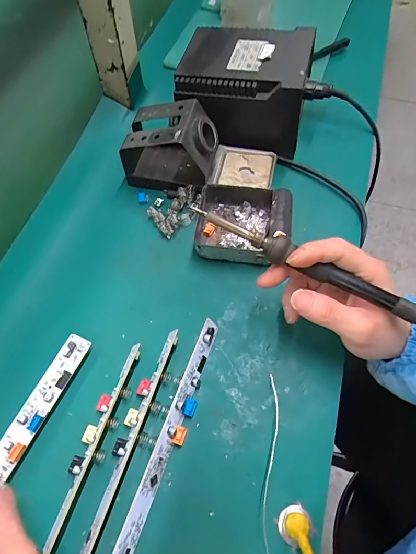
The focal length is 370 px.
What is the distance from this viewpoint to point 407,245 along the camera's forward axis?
3.901ft

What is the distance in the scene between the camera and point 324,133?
0.461m

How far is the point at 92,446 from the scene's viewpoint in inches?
11.27

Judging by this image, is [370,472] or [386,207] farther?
[386,207]

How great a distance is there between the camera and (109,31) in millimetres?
405

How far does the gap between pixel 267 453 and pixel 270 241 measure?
16.6 cm

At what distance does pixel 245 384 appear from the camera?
32.0 cm

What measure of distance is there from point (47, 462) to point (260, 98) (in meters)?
0.385

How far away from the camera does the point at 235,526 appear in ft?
0.892

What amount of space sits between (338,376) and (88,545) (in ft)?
0.743

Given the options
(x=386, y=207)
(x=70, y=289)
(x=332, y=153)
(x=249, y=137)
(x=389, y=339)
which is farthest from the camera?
(x=386, y=207)

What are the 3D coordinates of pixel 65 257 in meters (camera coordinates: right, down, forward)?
(-0.145, -0.020, 0.381)

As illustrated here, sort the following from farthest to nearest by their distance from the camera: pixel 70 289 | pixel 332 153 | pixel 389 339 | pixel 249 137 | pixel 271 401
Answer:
pixel 332 153 → pixel 249 137 → pixel 70 289 → pixel 271 401 → pixel 389 339

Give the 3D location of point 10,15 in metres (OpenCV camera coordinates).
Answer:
(-0.311, -0.412, 0.589)

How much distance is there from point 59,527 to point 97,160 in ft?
1.208

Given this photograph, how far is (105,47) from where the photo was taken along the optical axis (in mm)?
422

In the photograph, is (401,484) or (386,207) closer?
(401,484)

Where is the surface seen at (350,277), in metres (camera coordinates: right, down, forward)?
(0.107, 0.001, 0.280)

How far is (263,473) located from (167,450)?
75 mm

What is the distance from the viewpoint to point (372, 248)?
119.7cm

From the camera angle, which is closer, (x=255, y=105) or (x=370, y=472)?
(x=255, y=105)

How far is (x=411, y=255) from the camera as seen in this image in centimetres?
117.7

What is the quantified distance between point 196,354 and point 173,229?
14.0 cm
